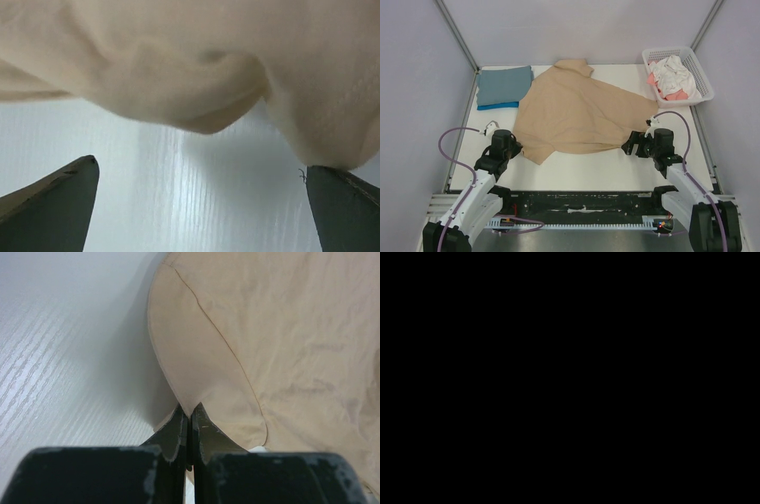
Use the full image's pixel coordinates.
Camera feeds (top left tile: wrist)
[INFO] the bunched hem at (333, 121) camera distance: 13.9 centimetres
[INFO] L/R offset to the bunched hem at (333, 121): right by 5.0 centimetres
